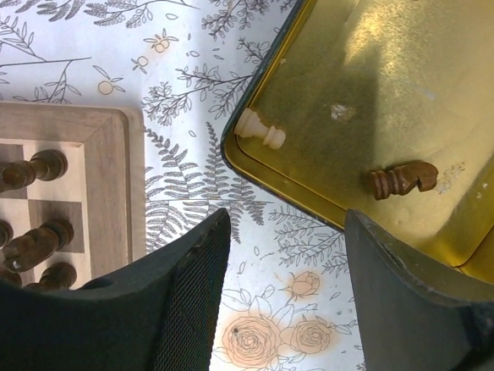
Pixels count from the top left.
For the fingertips to be even with the tin at [469, 58], the arm must advance 10.3 cm.
The lateral shift required before the jaws line up with the tin at [469, 58] is 10.4 cm right.
